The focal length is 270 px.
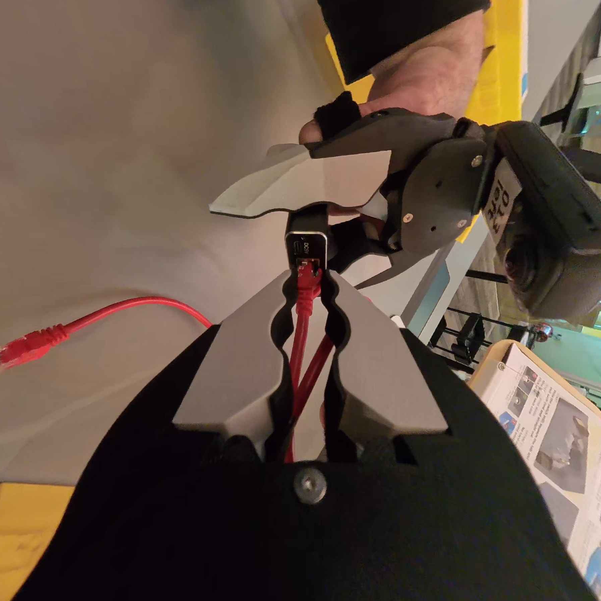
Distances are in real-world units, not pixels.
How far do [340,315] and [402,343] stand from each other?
0.02 m

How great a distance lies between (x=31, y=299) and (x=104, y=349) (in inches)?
2.30

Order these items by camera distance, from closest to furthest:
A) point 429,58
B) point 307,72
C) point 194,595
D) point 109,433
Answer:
1. point 194,595
2. point 109,433
3. point 429,58
4. point 307,72

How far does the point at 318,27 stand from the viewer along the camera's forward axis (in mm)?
264

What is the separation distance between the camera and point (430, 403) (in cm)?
6.8

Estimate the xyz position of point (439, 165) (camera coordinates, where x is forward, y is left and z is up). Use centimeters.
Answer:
(13.7, -7.3, 7.0)

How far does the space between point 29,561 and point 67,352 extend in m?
0.12

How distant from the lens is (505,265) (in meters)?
0.13

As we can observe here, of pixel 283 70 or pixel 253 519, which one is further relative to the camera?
pixel 283 70

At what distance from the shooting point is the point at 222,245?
26.4 centimetres

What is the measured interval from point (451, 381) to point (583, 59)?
5.50m

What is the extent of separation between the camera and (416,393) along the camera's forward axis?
70 millimetres

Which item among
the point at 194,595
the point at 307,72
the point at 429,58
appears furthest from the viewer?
the point at 307,72

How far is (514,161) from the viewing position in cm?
12.9

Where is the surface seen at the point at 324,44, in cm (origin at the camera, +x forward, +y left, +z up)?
(27.3, -2.6, 26.0)

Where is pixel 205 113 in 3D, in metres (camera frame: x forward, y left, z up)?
(0.224, 0.076, 0.153)

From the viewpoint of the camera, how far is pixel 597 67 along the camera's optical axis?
3323 mm

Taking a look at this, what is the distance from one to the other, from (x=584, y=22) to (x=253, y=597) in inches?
64.34

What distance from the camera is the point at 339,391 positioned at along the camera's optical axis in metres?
0.07

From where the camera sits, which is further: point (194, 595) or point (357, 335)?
point (357, 335)

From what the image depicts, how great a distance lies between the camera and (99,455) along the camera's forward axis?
5.9cm

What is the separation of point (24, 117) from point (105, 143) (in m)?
0.04

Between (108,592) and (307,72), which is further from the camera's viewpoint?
(307,72)
